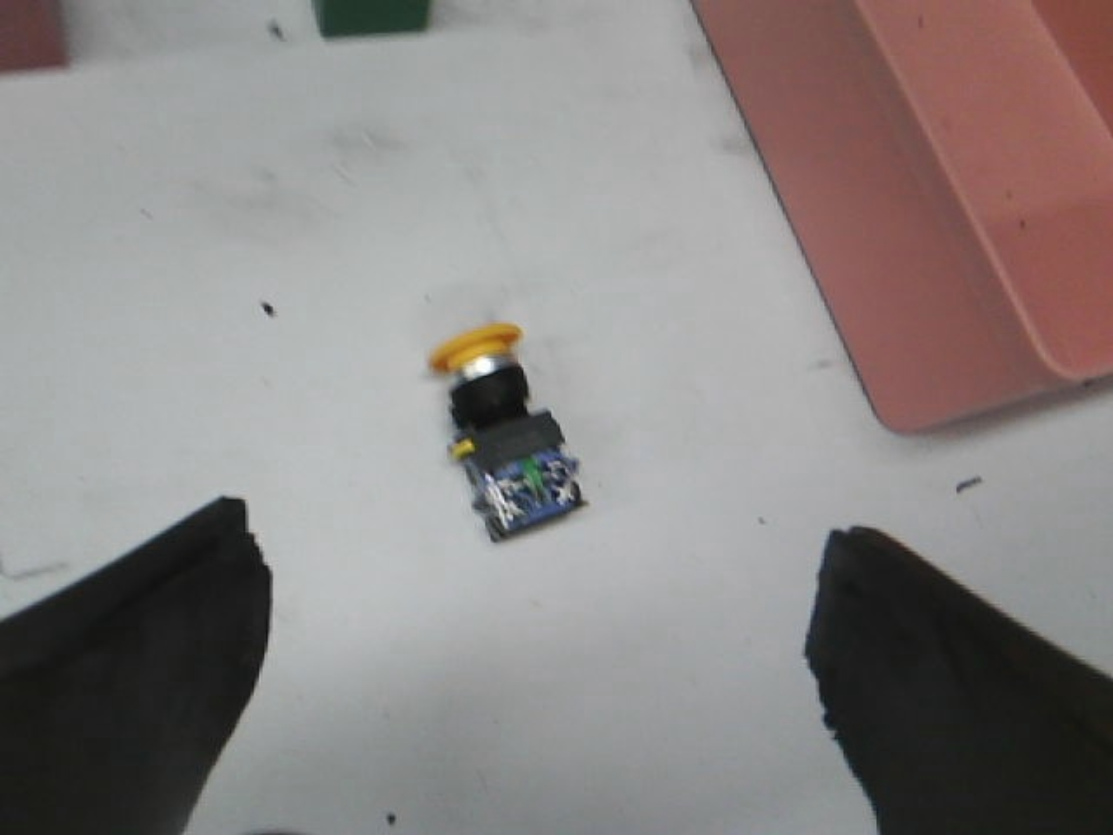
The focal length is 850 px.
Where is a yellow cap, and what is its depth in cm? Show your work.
Pixel: (496, 338)
Opposite edges: (430, 362), (521, 330)
Apparent size = sqrt((521 - 430)^2 + (362 - 330)^2) = 96 px
True size ≈ 3.6 cm
Distance from the camera = focal length * true size / apparent size = 850 * 3.6 / 96 = 31.9 cm
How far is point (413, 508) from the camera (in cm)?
31.7
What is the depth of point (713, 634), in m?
0.33
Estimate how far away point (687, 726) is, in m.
0.31
